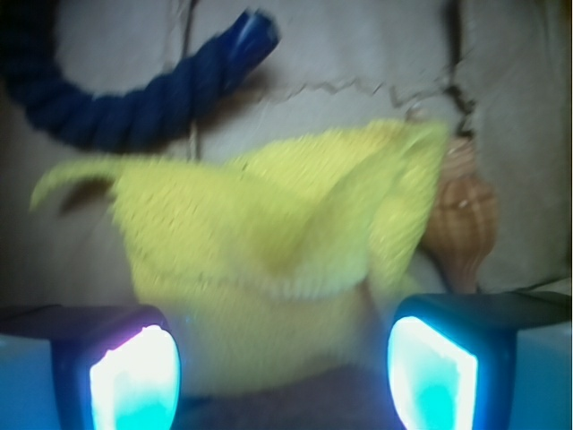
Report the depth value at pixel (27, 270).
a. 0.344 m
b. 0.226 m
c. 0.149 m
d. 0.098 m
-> d
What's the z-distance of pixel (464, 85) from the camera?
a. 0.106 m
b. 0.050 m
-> a
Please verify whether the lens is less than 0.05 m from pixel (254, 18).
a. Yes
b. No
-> b
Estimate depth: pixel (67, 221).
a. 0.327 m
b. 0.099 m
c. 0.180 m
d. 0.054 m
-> b
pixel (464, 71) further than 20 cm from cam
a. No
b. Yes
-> a
